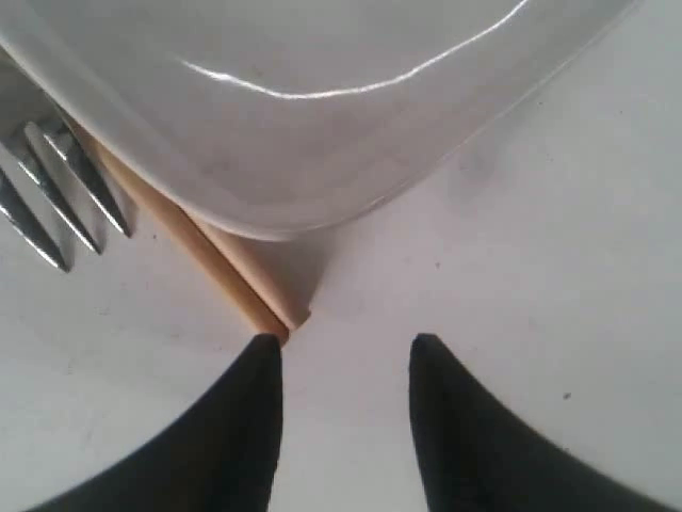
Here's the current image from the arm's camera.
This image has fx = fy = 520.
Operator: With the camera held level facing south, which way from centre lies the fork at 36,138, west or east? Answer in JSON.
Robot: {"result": "east"}
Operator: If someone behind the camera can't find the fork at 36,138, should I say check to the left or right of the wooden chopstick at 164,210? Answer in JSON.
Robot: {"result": "left"}
